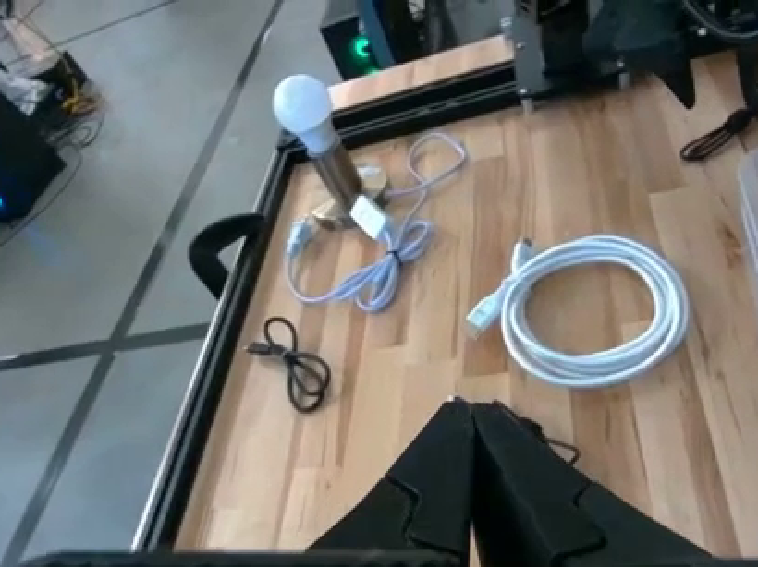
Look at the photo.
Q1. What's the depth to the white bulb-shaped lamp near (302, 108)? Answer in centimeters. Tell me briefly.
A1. The range from the camera to the white bulb-shaped lamp near (302, 108) is 59.6 cm.

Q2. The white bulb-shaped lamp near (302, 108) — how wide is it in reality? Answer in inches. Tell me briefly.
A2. The white bulb-shaped lamp near (302, 108) has a width of 2.2 in.

